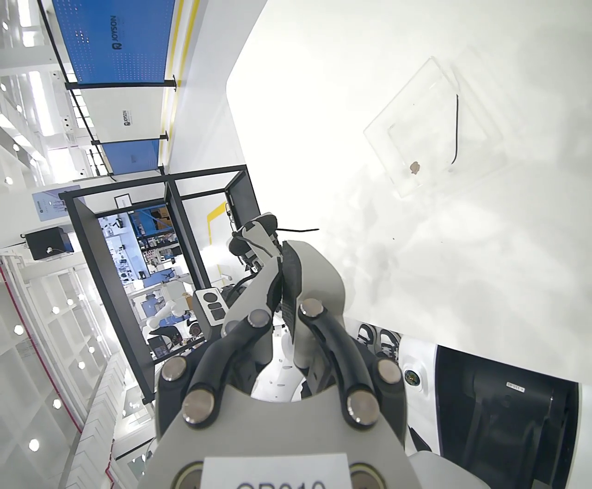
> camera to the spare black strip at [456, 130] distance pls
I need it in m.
0.216 meters
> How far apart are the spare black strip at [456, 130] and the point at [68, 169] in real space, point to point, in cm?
587.7 centimeters
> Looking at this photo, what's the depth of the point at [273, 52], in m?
0.404 meters
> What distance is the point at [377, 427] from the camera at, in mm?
56 millimeters
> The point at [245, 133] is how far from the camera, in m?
0.594 meters
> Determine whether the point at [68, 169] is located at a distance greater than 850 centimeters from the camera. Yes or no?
No
